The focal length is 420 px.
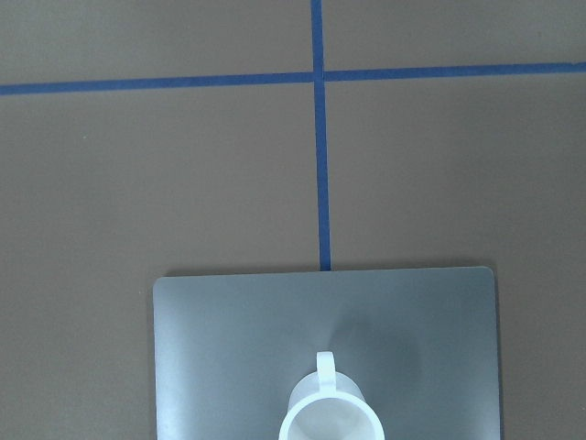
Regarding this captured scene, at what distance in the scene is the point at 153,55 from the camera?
400mm

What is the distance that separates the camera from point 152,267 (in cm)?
39.8

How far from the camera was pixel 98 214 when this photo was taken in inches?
15.72

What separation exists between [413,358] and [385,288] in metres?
0.067

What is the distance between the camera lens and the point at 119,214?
399mm

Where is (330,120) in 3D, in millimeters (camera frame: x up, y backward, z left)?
(94, -396, -34)

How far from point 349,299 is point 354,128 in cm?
15.7

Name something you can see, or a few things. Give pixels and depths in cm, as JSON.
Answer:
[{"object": "laptop", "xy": [230, 348], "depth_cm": 38.5}, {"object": "cup", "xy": [330, 417], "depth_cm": 35.3}]

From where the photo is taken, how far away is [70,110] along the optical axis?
0.401m

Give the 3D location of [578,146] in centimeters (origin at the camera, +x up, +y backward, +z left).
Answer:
(6.9, -38.9, -26.2)

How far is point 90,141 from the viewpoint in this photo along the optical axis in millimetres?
400

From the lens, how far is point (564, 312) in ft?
1.267

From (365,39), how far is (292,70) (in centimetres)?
7.4

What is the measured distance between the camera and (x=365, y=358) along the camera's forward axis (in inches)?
15.01

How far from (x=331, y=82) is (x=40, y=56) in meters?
0.278
